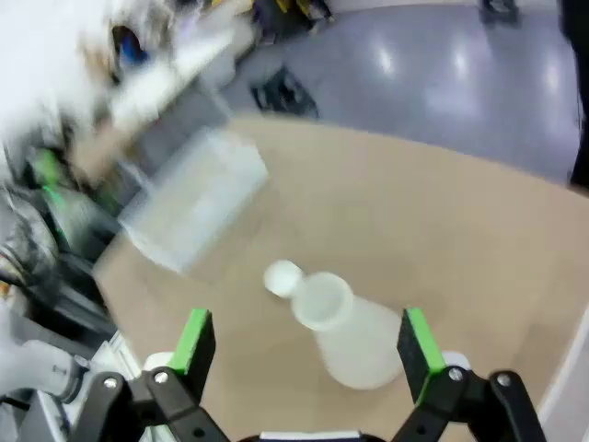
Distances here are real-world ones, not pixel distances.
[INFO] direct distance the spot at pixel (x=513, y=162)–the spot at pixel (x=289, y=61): 231 cm
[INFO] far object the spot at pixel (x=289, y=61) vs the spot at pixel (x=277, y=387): the spot at pixel (x=289, y=61)
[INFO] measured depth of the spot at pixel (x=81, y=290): 171 cm
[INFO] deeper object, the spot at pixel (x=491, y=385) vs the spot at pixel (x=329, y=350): the spot at pixel (x=329, y=350)
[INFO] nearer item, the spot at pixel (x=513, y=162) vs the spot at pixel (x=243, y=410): the spot at pixel (x=243, y=410)
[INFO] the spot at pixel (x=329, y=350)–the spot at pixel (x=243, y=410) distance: 20 cm
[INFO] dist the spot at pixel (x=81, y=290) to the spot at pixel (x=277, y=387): 184 cm
